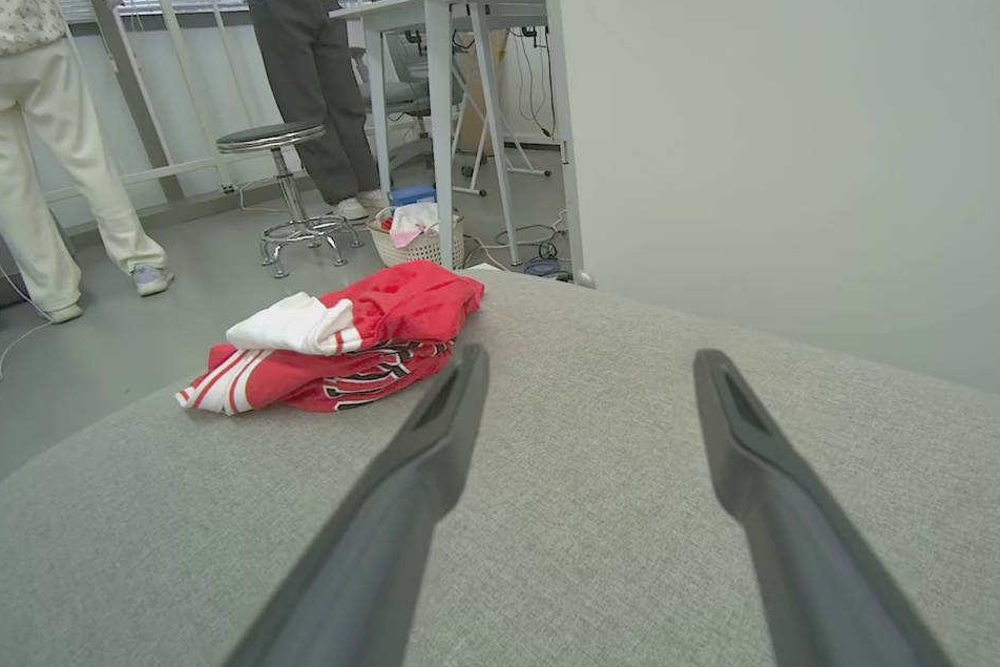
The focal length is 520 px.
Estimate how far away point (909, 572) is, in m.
0.215
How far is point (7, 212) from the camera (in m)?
1.395
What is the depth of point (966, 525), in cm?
23.4
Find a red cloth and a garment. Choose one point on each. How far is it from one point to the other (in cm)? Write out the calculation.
Red cloth: pixel (412, 301), depth ≈ 34.4 cm
Garment: pixel (300, 36), depth ≈ 194.0 cm
Gap in the image plane ≈ 141.0 cm
Depth gap = 194.0 - 34.4 = 159.6 cm
Total distance = √(gap in the image plane² + depth gap²) = √(141.0² + 159.6²) = 213.0 cm
